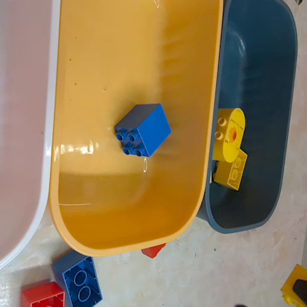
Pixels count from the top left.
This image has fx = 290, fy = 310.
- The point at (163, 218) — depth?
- ~27.9 centimetres
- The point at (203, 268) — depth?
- ~42.4 centimetres
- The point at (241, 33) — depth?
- ~41.2 centimetres
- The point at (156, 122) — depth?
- ~27.8 centimetres
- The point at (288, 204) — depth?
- ~61.4 centimetres
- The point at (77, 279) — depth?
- ~24.8 centimetres
